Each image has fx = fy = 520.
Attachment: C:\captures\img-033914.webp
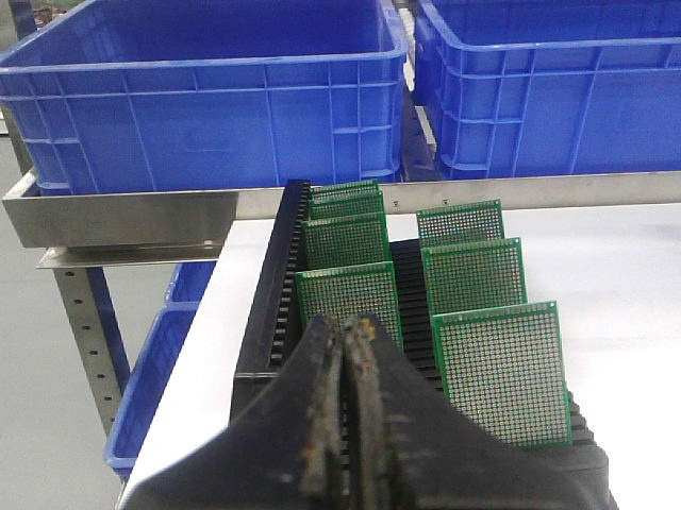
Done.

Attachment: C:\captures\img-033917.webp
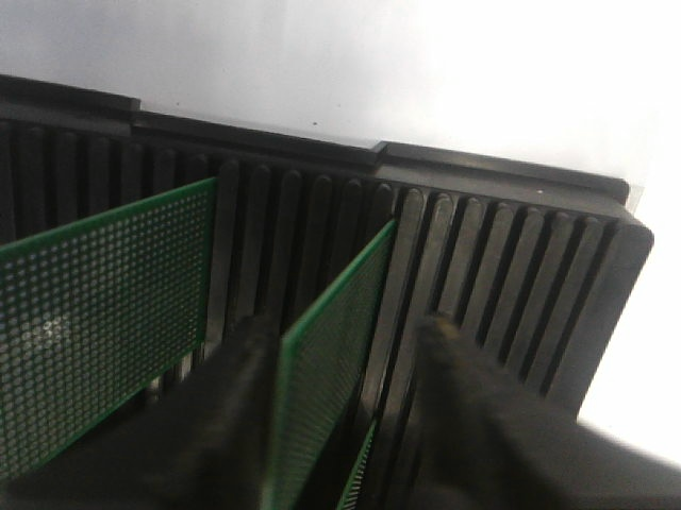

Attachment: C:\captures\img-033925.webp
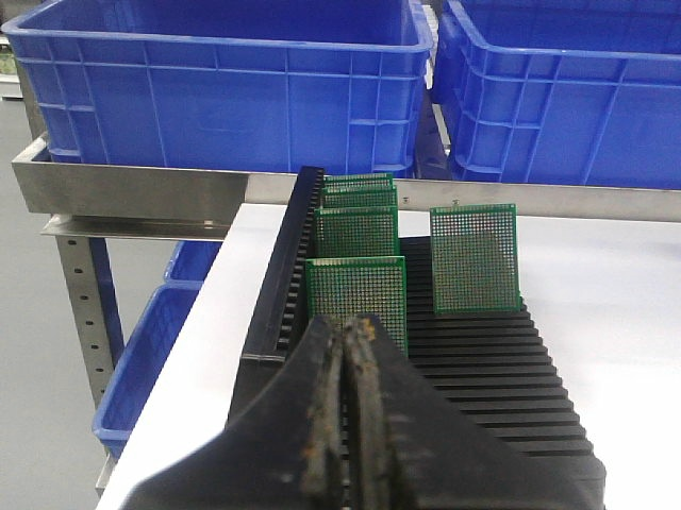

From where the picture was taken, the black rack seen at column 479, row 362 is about 325 mm away.
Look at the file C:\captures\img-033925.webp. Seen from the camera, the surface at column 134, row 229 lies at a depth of 636 mm.
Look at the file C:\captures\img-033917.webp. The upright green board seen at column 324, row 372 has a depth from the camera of 127 mm.
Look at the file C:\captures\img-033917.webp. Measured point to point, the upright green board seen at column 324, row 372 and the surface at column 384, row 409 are 73 mm apart.
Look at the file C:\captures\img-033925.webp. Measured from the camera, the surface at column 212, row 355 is 368 mm away.
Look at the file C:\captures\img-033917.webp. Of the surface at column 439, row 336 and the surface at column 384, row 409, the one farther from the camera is the surface at column 384, row 409.
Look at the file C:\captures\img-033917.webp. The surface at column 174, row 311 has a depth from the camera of 158 mm.
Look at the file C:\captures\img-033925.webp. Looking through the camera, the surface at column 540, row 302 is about 442 mm away.
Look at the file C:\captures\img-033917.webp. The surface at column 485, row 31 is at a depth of 179 mm.
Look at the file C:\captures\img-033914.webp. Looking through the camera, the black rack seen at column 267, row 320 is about 272 mm away.
